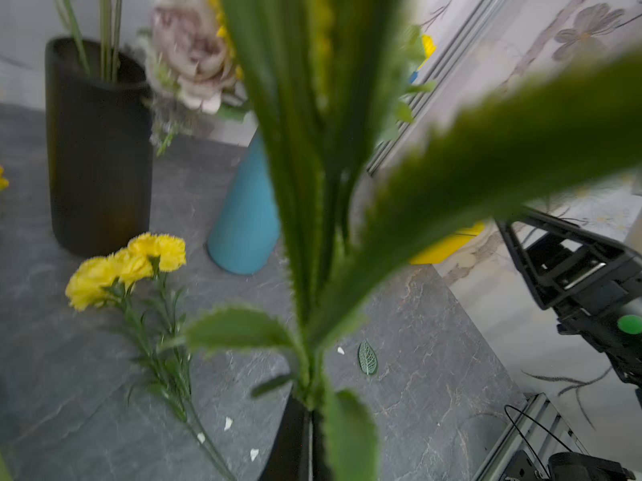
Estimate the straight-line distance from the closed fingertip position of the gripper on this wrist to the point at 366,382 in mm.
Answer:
361

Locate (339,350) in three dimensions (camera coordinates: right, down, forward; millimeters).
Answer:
(27, 161, 421)

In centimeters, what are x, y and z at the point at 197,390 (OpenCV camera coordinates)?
(-13.8, 15.5, 29.2)

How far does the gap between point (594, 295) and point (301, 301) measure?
0.228 metres

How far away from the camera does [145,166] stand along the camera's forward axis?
0.268 meters

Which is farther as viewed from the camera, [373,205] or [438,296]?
[438,296]

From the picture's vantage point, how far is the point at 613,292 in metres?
0.197

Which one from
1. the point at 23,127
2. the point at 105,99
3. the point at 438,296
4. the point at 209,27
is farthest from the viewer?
the point at 438,296

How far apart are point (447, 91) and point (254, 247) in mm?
706

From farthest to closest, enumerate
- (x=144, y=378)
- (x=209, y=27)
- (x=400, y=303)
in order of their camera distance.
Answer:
(x=400, y=303), (x=144, y=378), (x=209, y=27)

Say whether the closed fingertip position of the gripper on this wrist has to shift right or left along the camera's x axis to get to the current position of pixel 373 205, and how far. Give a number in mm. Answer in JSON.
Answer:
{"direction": "right", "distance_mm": 21}

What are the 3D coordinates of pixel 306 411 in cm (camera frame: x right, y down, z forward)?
(-0.4, 4.5, 7.7)

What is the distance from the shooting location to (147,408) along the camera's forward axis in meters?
0.261

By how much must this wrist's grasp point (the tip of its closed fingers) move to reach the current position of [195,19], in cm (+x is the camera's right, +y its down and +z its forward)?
(-6.7, -16.8, 5.4)

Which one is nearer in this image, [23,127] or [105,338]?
[105,338]

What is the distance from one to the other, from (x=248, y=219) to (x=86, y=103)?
18.0cm

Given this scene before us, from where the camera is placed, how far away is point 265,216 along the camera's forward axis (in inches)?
13.18

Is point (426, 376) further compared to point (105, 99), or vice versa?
point (426, 376)

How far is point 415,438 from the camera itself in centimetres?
40.2

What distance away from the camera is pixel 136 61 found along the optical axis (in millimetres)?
234

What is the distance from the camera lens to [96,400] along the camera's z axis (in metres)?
0.243

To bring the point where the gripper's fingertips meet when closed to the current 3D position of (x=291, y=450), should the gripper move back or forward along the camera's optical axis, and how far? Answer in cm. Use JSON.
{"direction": "back", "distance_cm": 3.3}

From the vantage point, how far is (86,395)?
24.2 cm

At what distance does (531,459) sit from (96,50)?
0.793 metres

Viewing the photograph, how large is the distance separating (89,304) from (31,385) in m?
0.073

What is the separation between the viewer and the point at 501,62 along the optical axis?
665 millimetres

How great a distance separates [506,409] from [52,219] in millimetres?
788
